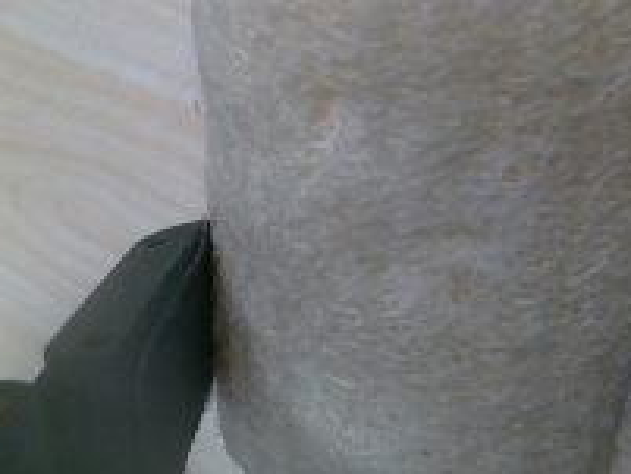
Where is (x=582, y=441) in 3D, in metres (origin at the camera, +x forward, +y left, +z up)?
(0.079, -0.032, -0.024)

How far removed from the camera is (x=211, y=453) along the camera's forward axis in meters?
0.171

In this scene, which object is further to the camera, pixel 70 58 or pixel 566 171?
pixel 70 58

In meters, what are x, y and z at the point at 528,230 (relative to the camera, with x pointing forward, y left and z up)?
(0.067, -0.021, 0.001)

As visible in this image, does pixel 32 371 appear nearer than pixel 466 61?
No

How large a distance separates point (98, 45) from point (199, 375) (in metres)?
0.098

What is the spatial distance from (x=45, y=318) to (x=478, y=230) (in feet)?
0.464

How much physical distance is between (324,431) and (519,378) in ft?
0.077

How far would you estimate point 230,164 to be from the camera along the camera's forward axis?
75mm

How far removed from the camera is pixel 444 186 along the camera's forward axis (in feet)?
0.215

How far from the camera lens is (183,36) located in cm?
15.0

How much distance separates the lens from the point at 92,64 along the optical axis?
16.0cm

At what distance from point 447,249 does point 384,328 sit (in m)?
0.011

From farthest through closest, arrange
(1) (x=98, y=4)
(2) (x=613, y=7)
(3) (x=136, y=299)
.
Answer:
(1) (x=98, y=4)
(3) (x=136, y=299)
(2) (x=613, y=7)

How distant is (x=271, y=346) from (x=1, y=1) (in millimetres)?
129

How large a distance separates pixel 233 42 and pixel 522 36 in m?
0.028

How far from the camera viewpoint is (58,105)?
165 mm

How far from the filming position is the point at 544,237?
67mm

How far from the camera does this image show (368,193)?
67 millimetres

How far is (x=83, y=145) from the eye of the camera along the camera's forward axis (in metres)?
0.165

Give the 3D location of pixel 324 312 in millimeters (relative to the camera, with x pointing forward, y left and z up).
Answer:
(75, -1, -8)

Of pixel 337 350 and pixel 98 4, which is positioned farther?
pixel 98 4

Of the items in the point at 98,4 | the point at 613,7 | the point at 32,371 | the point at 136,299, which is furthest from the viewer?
the point at 32,371
